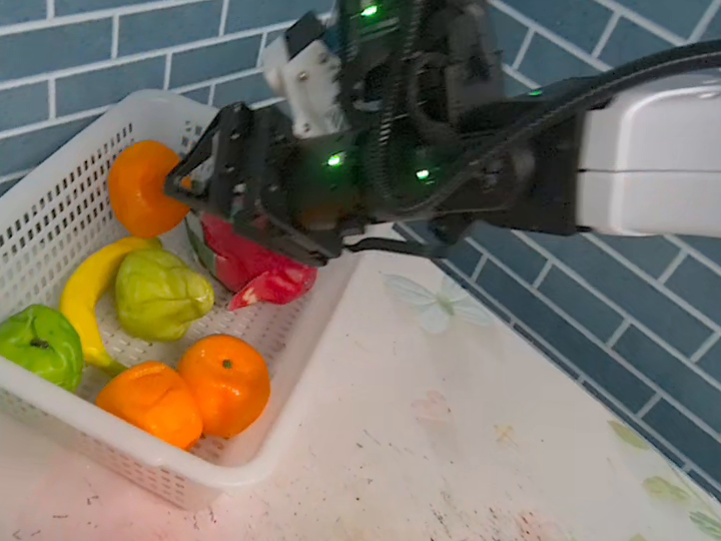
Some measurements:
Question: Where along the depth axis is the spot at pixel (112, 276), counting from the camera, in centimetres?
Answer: Along the camera's viewing axis, the spot at pixel (112, 276) is 54.3 cm out.

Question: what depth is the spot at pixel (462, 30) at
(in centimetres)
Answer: The range from the camera to the spot at pixel (462, 30) is 36.7 cm.

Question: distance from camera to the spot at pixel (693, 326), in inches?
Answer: Along the camera's viewing axis, the spot at pixel (693, 326) is 26.7 in out.

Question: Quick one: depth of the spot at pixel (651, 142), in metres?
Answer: The spot at pixel (651, 142) sits 0.308 m from the camera.

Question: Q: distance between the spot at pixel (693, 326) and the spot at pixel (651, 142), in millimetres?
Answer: The direct distance between the spot at pixel (693, 326) and the spot at pixel (651, 142) works out to 423 mm.

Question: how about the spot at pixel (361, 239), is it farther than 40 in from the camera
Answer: no

